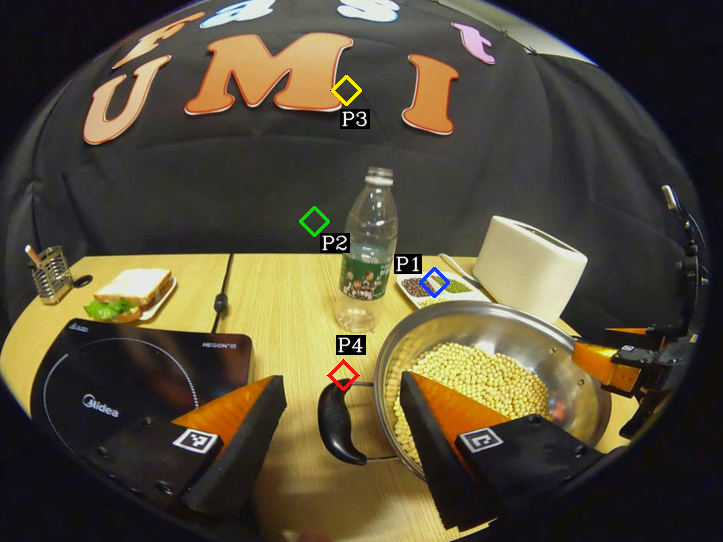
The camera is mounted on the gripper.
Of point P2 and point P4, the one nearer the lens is point P4.
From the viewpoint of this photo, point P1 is forty-eight centimetres away.
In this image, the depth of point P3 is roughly forty-three centimetres.
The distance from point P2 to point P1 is thirty-three centimetres.
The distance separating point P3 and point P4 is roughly sixty-five centimetres.
